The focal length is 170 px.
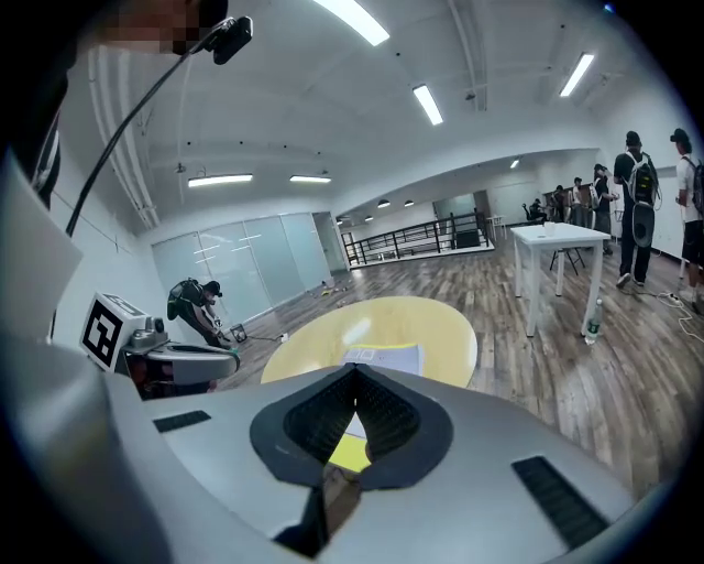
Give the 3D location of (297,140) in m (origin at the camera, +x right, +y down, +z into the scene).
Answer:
(-1.310, -3.284, 2.962)

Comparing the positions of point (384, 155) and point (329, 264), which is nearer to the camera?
point (384, 155)

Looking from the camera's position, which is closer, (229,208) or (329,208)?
(229,208)

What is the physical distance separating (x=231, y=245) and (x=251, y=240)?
50.4cm

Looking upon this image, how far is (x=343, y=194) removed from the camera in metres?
5.239

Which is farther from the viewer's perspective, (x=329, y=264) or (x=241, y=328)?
(x=329, y=264)

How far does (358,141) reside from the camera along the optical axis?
3.562 metres

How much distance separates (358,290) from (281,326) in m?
1.662

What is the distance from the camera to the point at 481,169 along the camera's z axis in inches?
148.83

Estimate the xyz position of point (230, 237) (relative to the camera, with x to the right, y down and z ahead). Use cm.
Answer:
(-295.5, -114.4, 333.0)

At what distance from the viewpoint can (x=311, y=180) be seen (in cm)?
363.7

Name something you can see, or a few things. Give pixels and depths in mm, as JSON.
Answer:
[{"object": "book", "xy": [385, 358], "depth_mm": 336}]

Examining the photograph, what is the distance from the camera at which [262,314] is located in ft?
12.642

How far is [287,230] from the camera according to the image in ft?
14.587

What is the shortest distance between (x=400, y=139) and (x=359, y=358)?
206.32 inches

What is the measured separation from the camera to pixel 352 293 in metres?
3.360

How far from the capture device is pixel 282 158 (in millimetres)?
3295

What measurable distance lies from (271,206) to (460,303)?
4820 mm
